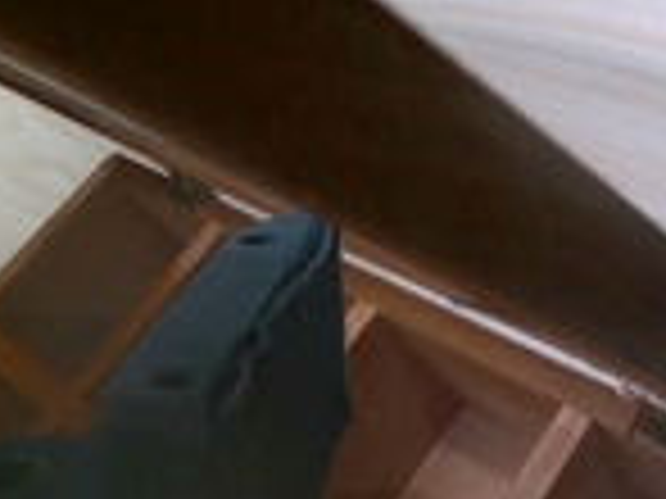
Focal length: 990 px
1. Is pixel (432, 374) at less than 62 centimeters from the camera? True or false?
true
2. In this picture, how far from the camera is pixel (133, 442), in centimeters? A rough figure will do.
7
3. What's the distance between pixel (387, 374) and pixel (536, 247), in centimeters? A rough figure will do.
17
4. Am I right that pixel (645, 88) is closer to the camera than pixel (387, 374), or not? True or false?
false
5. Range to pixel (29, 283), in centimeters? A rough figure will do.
32
